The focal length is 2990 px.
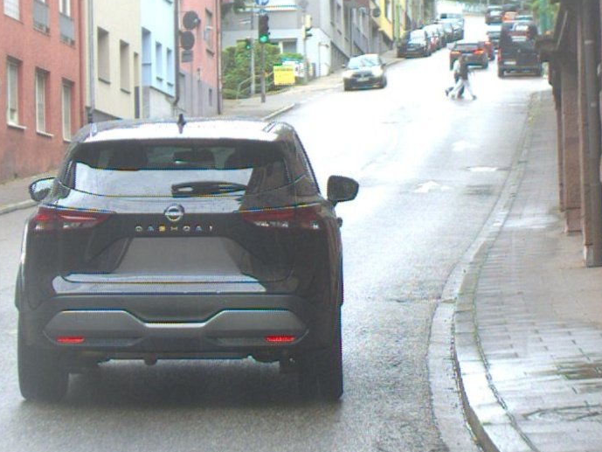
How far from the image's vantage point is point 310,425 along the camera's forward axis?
15749mm

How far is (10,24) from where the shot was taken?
61.3m

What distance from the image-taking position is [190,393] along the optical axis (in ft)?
51.9

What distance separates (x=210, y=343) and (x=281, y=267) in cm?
55

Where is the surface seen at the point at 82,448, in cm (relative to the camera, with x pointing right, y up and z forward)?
(-109, -110, 1494)

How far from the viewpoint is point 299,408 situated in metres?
16.3

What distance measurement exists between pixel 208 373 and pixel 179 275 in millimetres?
531

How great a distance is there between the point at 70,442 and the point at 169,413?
653 millimetres

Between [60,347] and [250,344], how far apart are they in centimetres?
100

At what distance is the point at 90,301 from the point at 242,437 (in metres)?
1.17

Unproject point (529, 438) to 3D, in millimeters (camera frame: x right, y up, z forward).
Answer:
(1065, -988, 14108)

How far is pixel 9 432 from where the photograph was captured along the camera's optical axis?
15.6 metres

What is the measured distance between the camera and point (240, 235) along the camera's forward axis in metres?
15.6

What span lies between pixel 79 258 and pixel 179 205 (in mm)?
594

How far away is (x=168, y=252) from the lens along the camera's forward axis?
1577 cm

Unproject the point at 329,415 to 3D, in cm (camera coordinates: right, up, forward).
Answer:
(15, -99, 1581)

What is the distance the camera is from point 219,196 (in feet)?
51.8

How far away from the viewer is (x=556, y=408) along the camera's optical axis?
15.4 metres
